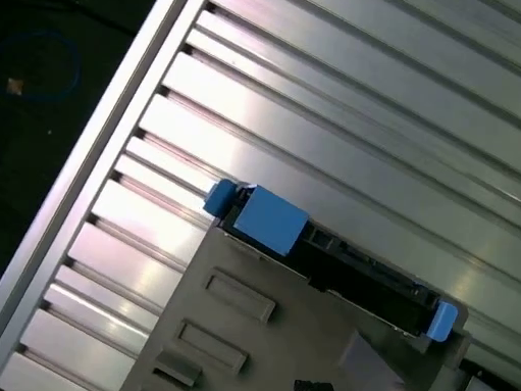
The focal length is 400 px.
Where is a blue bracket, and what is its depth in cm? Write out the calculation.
Position in the image: (445, 319)
Endpoints: (435, 340), (450, 304)
Size in the image = sqrt((450 - 435)^2 + (340 - 304)^2) = 39 px
Physical size ≈ 1.6 cm
Distance = focal length * physical size / size in the image = 400 * 1.6 / 39 = 16.4 cm
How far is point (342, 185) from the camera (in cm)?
33.0
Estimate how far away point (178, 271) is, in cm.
32.5
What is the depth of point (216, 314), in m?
0.317
